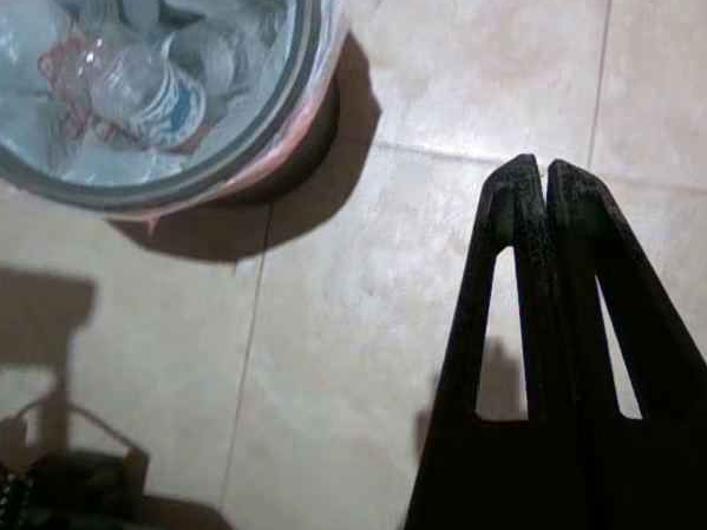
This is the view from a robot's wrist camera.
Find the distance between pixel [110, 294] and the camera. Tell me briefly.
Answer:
79.7 cm.
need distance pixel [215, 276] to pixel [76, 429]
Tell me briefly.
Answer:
Estimated: 19.8 cm.
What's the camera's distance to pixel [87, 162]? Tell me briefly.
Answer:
Roughly 53.3 cm from the viewpoint.
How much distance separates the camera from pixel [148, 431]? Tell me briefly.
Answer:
Maybe 78.7 cm.
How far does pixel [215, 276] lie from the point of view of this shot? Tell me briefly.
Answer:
78.2 cm, roughly.
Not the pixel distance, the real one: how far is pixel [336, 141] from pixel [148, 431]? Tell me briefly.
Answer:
Somewhere around 33.8 cm.
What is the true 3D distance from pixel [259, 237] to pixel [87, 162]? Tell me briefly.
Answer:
approx 26.1 cm
